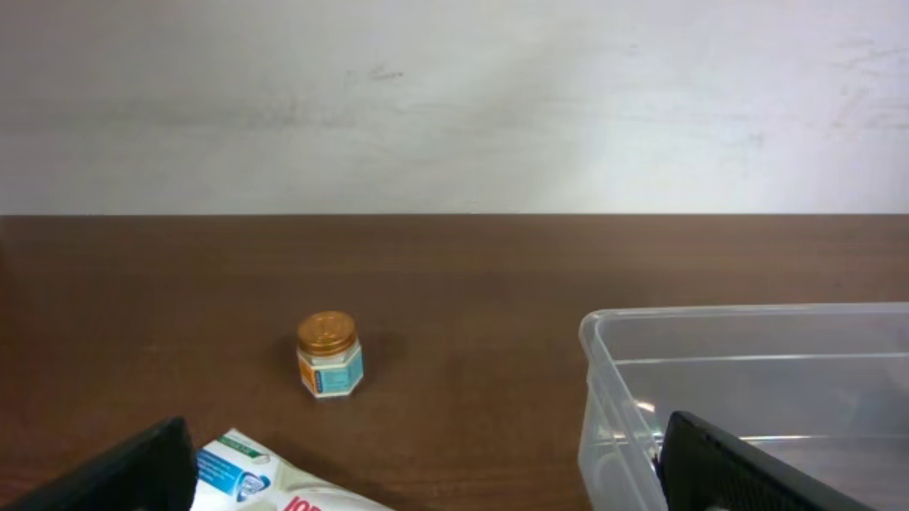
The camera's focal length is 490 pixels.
Say whether the white toothpaste box located at (x=262, y=499) is less than 0.13 metres from the pincer tips.
No.
What's the approach-axis offset to the jar located at (x=329, y=345) from the fingertips, in metres?
About 0.198 metres.
How far forward, along the gripper's axis, is the container located at (x=791, y=372) from the tips of the jaws, in metres?
About 0.162 metres.
How big is the sideways gap from the hand to the container located at (x=791, y=372), and which way, in metres?
That's 0.217 metres to the right.
